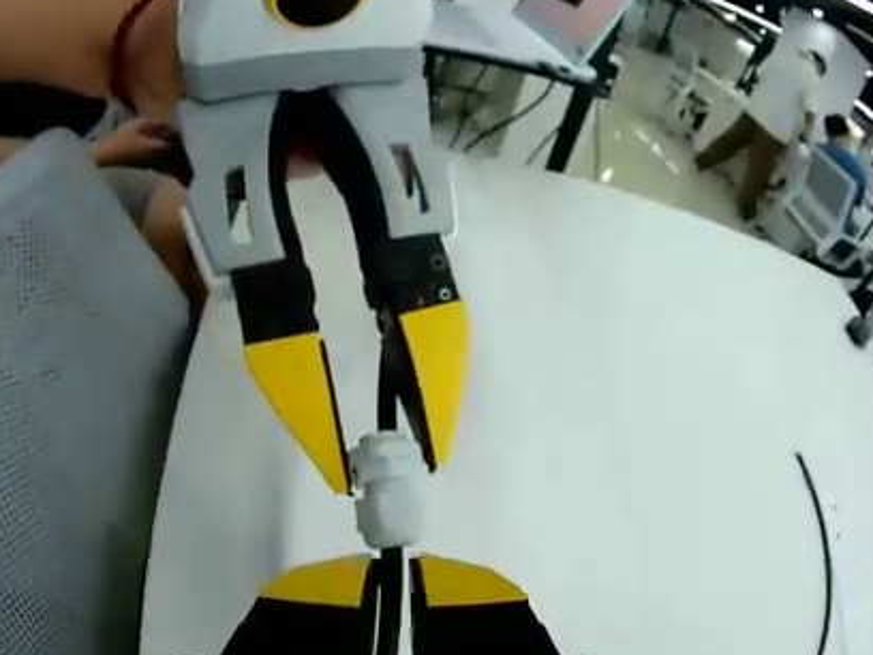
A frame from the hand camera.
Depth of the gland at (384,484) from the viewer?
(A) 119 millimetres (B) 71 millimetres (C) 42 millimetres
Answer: A
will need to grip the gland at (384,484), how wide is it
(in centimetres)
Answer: 2.0 centimetres.
